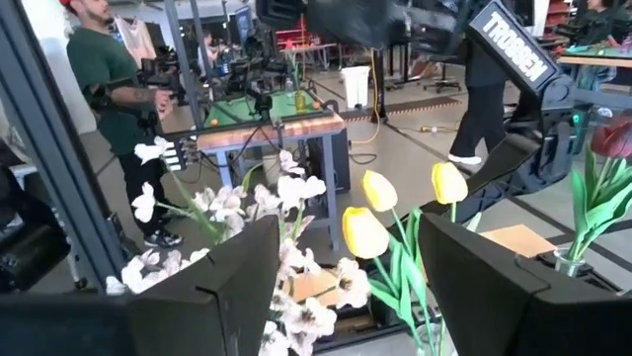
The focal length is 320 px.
> Using only one horizontal arrow key, which one, left or right, walks a crosshair from the bloom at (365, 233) onto the leaf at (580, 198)?
a. right
b. left
a
> Dragging both straight at the camera, does the bloom reach it after the leaf?
a. yes
b. no
b
> If the image were flipped so that left becomes right, which side of the leaf would the bloom be on, right or left?
a. right
b. left
a
